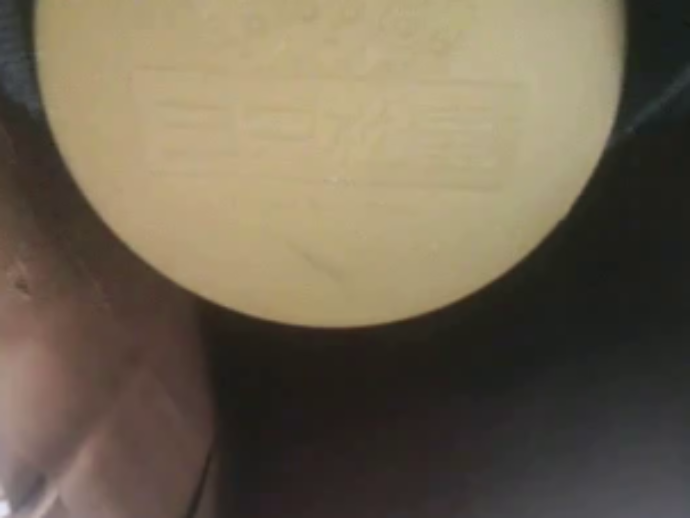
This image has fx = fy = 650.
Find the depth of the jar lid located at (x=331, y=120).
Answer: Approximately 7.1 centimetres.
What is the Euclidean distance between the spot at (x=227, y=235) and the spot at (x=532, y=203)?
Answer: Approximately 3.7 centimetres.
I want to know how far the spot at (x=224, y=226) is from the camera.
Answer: Approximately 7.9 centimetres.
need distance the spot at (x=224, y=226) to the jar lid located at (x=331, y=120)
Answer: Approximately 1.9 centimetres.
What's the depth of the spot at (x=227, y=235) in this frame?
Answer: Approximately 7.9 centimetres.
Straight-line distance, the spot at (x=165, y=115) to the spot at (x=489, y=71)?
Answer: Approximately 3.5 centimetres.
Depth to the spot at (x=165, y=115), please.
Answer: Approximately 7.2 centimetres.
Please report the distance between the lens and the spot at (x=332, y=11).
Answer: Approximately 6.5 centimetres.
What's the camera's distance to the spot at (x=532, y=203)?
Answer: Approximately 7.7 centimetres.
